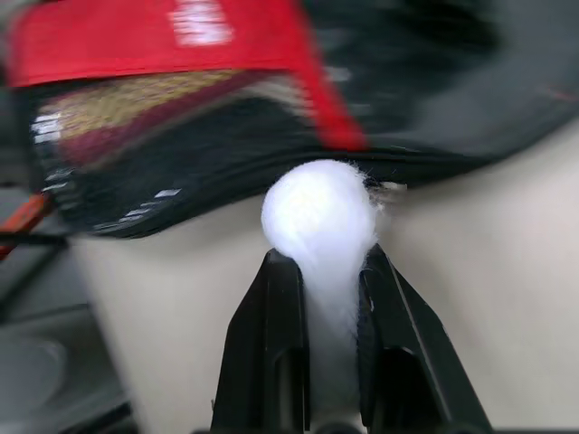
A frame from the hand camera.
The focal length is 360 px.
Operator: Who is nearer to the camera, the surface at (293, 209) or the surface at (177, 71)?
Robot: surface at (293, 209)
Operator: Guess how far the surface at (402, 321) is from the lens. Give it in cm. A rough figure will do.
Robot: 6
Operator: I'm wondering how far the surface at (297, 170) is from the surface at (402, 321). Give it in cm. A rough figure will do.
Robot: 4
Operator: How far does the camera sit from the surface at (318, 317) (cm)? A rough figure will do.
Robot: 7
